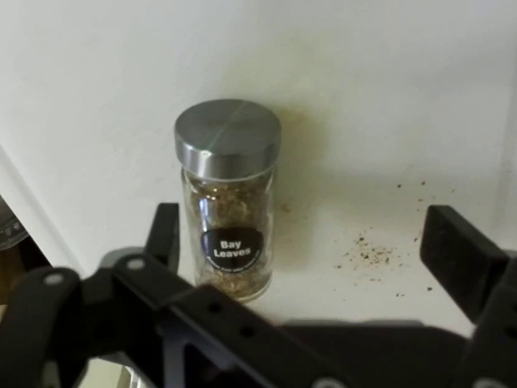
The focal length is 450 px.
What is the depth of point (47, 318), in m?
0.093
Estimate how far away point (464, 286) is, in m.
0.133
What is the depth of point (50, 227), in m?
0.282
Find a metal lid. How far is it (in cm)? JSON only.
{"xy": [228, 129], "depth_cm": 18.8}
